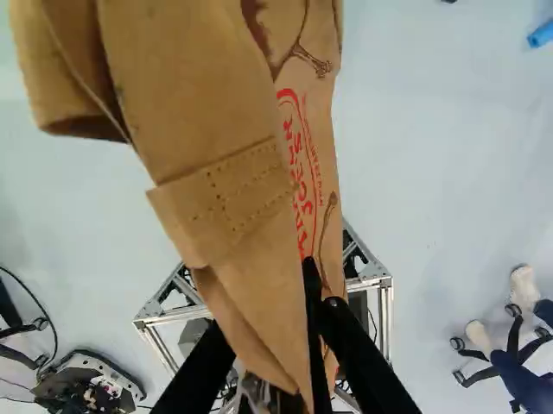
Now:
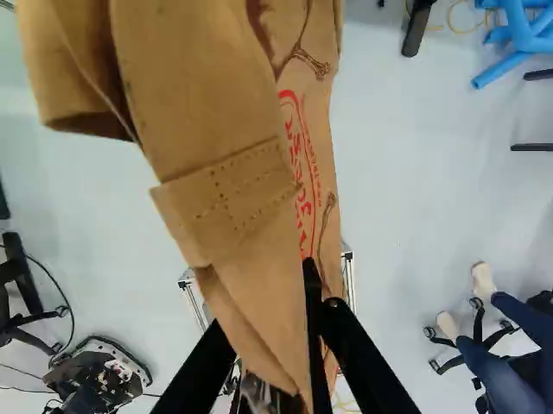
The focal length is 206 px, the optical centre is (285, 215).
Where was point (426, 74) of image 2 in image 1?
[472, 26]
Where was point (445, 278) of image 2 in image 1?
[480, 283]
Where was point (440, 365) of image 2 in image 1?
[466, 377]
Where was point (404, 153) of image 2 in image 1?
[441, 131]
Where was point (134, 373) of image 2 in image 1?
[124, 389]
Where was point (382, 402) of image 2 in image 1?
on the gripper
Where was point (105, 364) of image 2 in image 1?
[92, 380]
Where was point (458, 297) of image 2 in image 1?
[492, 304]
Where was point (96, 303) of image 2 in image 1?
[76, 315]
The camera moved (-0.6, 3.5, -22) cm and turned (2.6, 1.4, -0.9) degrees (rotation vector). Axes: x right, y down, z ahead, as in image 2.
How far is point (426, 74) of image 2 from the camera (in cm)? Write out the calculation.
Same point in image 1: (472, 26)
Lens distortion: too large to triangulate
Estimated depth ~ 97.4 cm
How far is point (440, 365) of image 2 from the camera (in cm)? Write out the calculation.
Same point in image 1: (466, 377)
Lens distortion: too large to triangulate
Estimated depth ~ 161.2 cm
